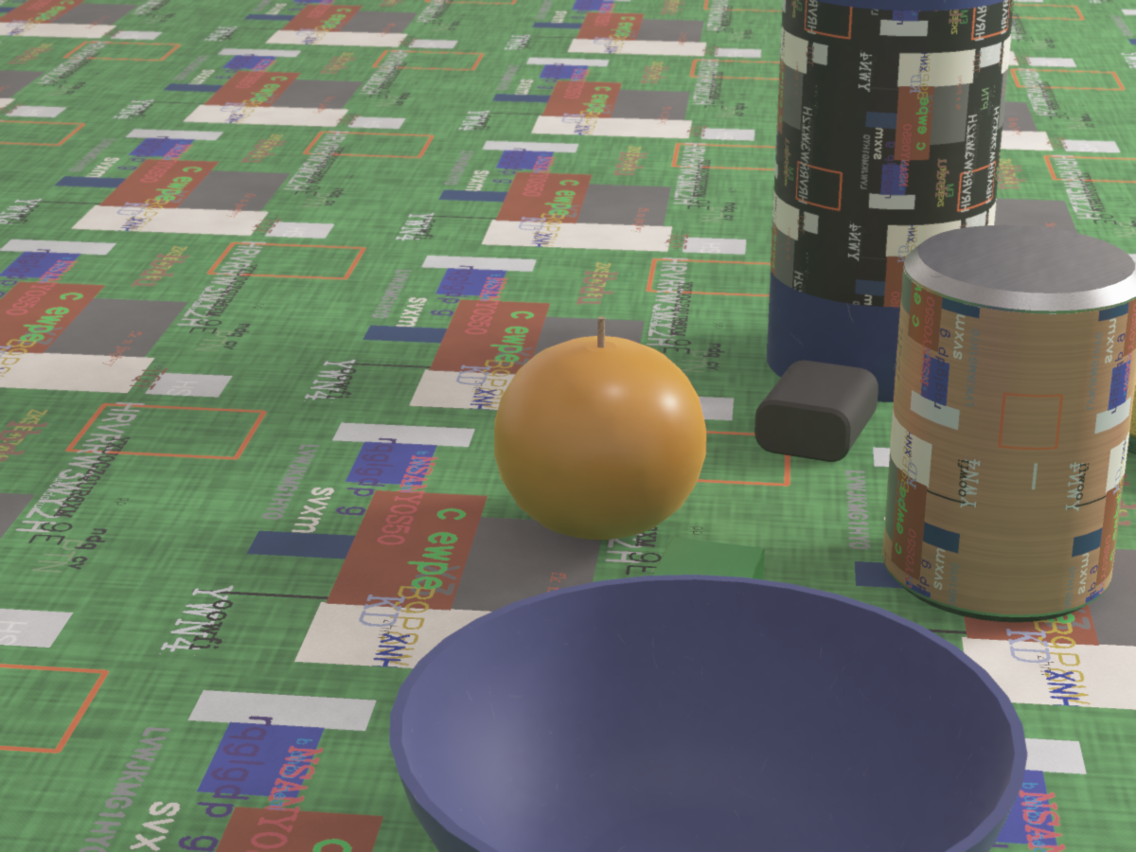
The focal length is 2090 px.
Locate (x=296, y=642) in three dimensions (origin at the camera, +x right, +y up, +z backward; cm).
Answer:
(-8.4, -6.7, -64.6)

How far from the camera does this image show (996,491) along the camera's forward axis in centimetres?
64.0

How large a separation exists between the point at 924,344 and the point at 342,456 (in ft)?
0.781

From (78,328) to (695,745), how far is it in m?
0.428

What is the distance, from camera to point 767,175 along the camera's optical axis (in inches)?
43.93

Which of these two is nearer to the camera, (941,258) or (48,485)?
(941,258)

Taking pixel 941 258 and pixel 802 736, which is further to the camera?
pixel 941 258

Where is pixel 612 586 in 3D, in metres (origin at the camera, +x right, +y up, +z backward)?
(0.012, -0.044, -0.574)

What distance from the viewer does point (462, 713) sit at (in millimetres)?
544

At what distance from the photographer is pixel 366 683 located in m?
0.623

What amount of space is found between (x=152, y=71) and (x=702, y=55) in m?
0.354

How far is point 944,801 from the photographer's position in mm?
525

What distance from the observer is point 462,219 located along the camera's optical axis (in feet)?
3.419

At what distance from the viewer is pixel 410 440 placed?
0.789 metres

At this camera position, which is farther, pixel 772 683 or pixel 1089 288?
pixel 1089 288

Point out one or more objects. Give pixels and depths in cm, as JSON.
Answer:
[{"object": "can", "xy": [1010, 420], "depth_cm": 63.0}]

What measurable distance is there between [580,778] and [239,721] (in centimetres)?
10.8

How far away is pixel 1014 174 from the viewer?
1120 millimetres
